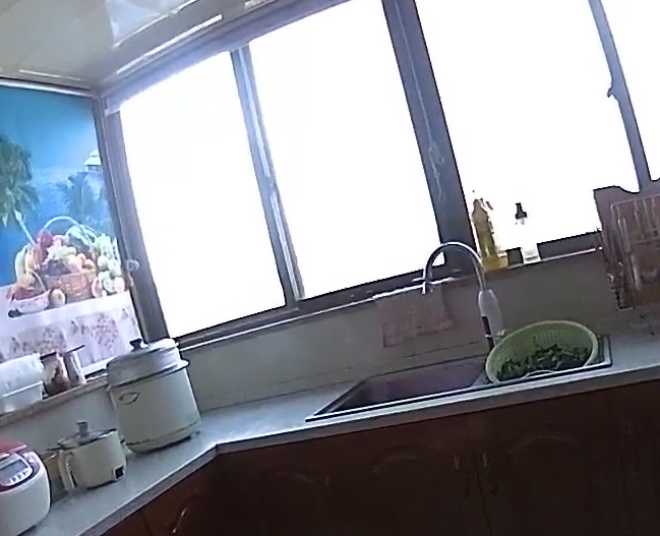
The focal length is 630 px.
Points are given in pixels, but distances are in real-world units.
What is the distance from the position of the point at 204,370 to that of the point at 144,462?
76.1 cm

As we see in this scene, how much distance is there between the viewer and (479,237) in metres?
1.939

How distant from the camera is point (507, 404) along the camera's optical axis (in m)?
1.371

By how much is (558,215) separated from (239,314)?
50.96 inches

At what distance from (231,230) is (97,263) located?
57.2cm

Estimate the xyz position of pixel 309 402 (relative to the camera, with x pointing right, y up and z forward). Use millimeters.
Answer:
(-67, -418, 1944)

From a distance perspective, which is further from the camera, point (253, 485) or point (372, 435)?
point (253, 485)

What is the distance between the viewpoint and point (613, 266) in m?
1.612

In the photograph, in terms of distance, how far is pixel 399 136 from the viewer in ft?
7.372

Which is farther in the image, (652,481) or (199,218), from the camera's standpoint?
(199,218)

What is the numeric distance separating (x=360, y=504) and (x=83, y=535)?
0.718m

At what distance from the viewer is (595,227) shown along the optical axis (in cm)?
194.7

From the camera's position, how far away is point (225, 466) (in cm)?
169.6

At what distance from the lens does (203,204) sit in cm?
257.5

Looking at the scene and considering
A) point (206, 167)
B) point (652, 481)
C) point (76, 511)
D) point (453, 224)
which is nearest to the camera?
point (652, 481)

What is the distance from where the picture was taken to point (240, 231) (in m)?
2.514

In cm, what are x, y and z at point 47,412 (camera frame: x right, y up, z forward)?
(-93.2, -41.2, 185.2)

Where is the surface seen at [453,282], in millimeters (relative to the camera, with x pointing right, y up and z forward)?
(388, -43, 1966)

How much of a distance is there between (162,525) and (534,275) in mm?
1286

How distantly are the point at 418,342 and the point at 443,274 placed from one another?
9.40 inches

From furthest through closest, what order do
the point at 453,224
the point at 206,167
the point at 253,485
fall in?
the point at 206,167 → the point at 453,224 → the point at 253,485

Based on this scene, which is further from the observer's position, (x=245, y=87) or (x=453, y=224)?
(x=245, y=87)

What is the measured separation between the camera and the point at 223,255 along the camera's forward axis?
2.555m
